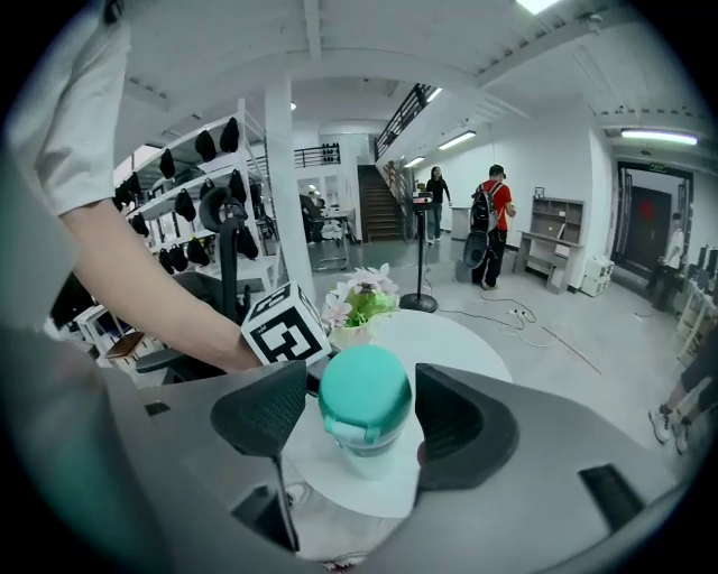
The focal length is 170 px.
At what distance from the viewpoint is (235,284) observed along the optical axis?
0.555 meters

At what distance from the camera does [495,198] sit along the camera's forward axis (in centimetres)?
165.3

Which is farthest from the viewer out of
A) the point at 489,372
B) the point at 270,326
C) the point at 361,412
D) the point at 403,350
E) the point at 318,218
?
the point at 318,218

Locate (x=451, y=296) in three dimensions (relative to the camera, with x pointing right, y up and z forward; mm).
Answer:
(1079, -186, 1876)

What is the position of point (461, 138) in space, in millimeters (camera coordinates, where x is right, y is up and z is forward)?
(2061, 2907, 2559)

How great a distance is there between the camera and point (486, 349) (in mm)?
341

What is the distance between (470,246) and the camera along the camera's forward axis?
202.9 centimetres

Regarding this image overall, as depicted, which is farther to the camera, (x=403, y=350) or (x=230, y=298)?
(x=230, y=298)

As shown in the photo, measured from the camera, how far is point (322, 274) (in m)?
2.107

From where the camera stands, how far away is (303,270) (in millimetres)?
1942

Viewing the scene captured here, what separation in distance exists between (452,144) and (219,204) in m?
4.425

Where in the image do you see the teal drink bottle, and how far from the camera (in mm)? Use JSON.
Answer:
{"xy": [365, 396], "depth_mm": 83}

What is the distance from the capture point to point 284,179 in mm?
1520

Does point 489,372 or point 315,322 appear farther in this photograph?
point 489,372

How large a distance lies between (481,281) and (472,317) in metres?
0.856

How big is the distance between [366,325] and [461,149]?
4981 millimetres

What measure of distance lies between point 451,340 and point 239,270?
1.622 meters

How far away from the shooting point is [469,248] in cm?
204.6
